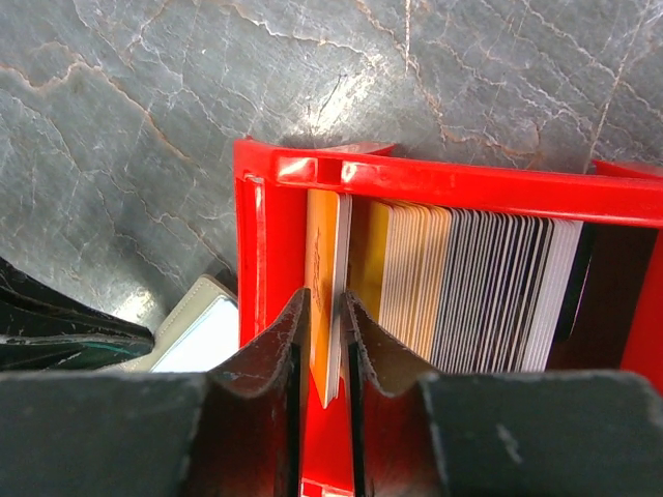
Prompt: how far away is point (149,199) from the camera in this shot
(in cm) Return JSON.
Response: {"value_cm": 22.4}

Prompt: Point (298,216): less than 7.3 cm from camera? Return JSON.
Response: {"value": false}

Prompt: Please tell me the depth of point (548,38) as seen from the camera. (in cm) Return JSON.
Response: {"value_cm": 15.1}

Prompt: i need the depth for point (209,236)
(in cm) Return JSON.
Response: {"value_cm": 21.9}

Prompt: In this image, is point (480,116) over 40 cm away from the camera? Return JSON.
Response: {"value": false}

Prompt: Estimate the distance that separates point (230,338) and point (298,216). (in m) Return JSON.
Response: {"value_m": 0.107}

